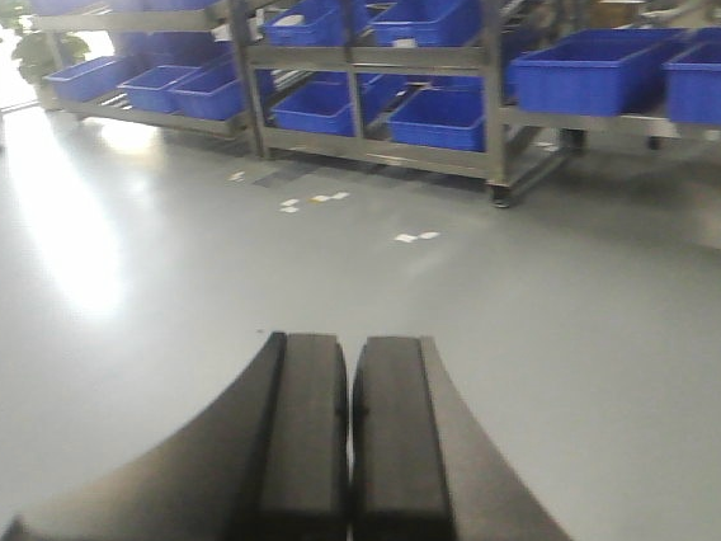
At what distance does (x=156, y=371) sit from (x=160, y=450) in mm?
1696

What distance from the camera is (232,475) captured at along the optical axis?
3.01 inches

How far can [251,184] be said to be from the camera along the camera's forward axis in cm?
278.1

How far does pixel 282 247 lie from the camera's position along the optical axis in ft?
7.32

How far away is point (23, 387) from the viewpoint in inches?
65.71

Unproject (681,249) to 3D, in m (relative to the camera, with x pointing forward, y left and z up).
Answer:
(1.980, -0.976, 0.067)

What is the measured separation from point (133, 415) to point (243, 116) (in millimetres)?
1750

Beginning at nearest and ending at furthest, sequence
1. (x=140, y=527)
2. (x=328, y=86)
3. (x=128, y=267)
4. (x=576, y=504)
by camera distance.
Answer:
(x=140, y=527) < (x=576, y=504) < (x=128, y=267) < (x=328, y=86)

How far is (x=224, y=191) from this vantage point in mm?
2737

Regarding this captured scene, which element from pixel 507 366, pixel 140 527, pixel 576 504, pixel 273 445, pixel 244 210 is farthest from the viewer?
pixel 244 210

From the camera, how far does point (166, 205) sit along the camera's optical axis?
2666 mm

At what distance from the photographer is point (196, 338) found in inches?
70.69

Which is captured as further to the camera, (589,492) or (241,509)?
(589,492)

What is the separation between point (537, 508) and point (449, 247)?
2061 mm

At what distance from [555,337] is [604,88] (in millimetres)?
816

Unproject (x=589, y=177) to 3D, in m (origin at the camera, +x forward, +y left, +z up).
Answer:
(2.502, -0.896, 0.368)

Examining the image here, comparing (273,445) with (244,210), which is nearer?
(273,445)

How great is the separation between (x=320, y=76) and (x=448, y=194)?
957 mm

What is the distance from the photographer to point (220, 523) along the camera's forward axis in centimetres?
6.7

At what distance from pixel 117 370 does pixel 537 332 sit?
3.692 feet

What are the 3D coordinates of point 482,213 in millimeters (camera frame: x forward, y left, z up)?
(2304, -445, 206)

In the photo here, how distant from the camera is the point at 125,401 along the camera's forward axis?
1.59m

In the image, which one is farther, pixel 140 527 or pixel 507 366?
pixel 507 366
